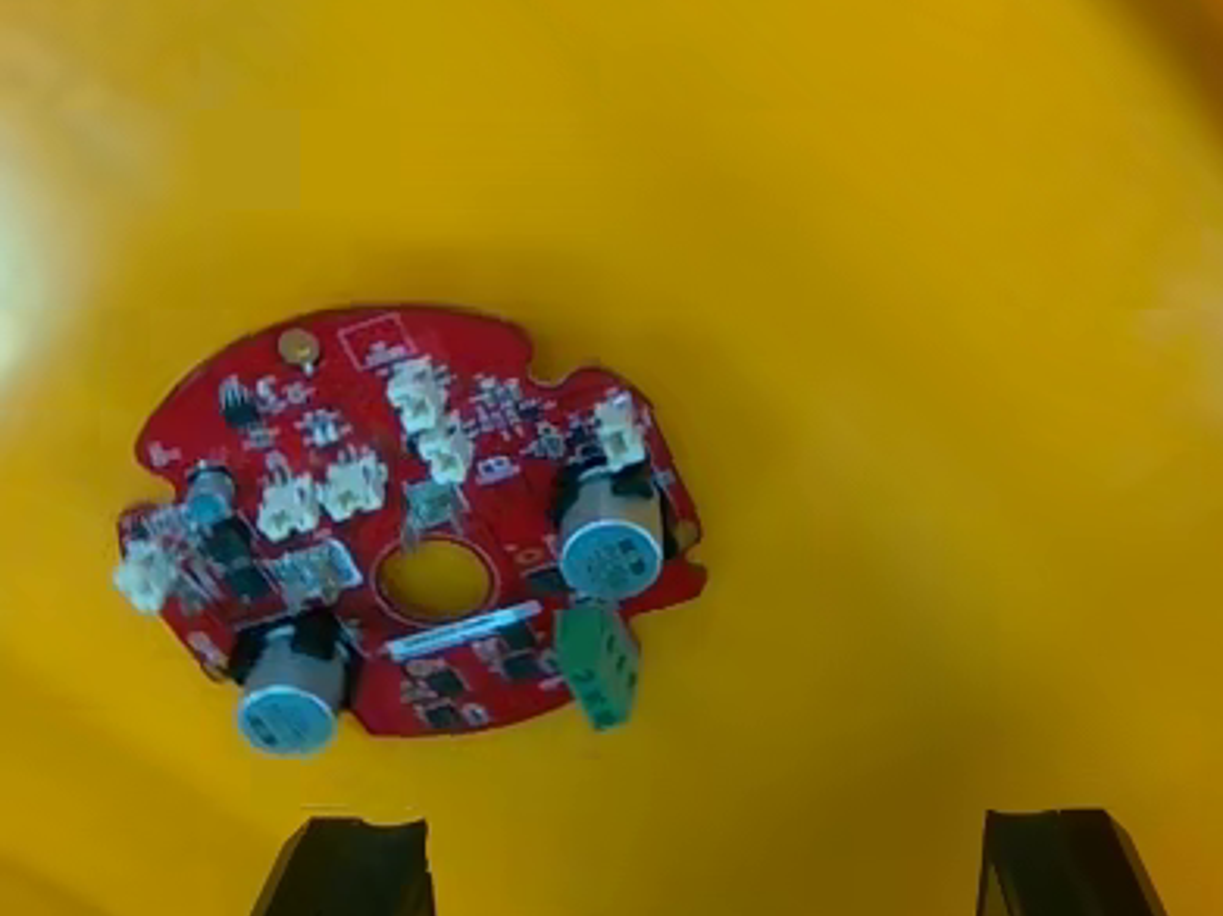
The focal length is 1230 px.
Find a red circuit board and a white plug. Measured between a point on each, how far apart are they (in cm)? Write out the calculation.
Red circuit board: pixel (304, 395), depth ~ 18.8 cm
White plug: pixel (283, 508), depth ~ 19.0 cm
Offset across the image ~ 1.8 cm
Depth offset = 19.0 - 18.8 = 0.2 cm
Total distance = sqrt(offset across the image**2 + depth offset**2) = sqrt(1.8**2 + 0.2**2) = 1.8 cm
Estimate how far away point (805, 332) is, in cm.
20.3
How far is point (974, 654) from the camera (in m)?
0.227
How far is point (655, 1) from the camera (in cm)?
18.4
